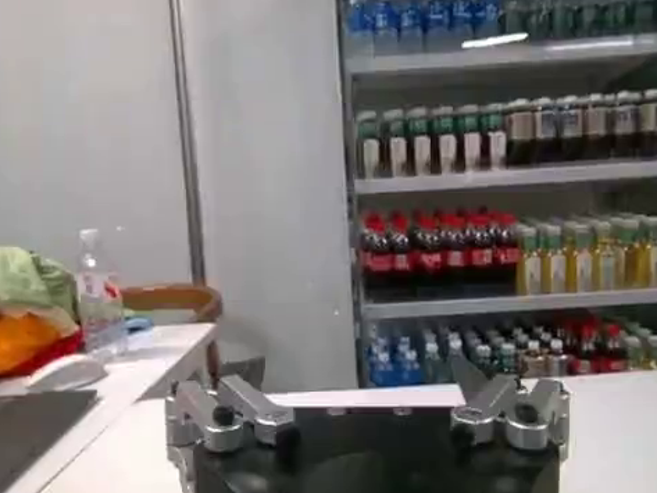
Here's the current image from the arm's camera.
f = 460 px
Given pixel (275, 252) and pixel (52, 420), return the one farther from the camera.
I'd go with pixel (275, 252).
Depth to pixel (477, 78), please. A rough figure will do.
Looks like 1.4 metres.
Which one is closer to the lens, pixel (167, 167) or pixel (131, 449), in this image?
That's pixel (131, 449).
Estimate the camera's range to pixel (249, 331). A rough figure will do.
Looks like 1.9 metres.
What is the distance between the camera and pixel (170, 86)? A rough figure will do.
I'd say 1.9 metres.
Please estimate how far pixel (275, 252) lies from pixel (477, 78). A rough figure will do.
The distance is about 1.0 metres.
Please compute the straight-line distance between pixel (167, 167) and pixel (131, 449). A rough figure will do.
Just about 1.6 metres.
